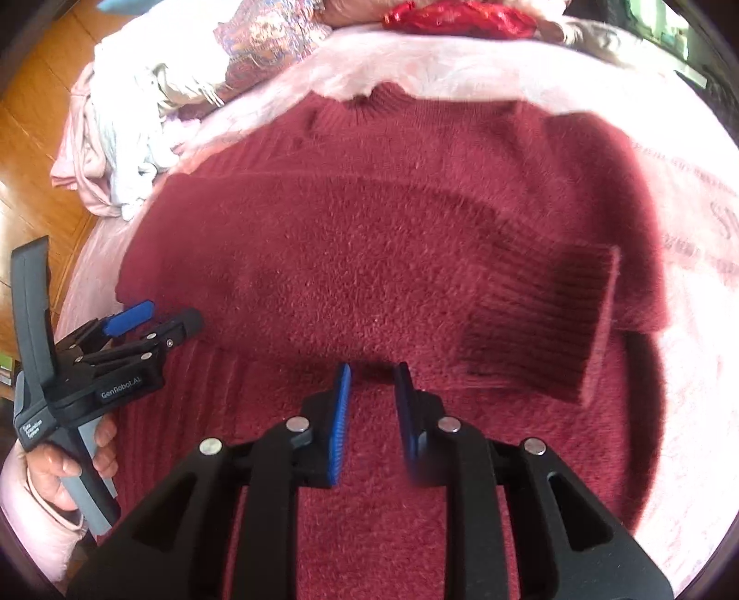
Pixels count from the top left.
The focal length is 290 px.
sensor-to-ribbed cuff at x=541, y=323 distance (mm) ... 106
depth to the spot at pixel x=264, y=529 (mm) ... 41
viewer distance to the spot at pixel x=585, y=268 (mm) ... 99
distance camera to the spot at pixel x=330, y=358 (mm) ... 143
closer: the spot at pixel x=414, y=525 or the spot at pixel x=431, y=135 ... spot at pixel x=414, y=525
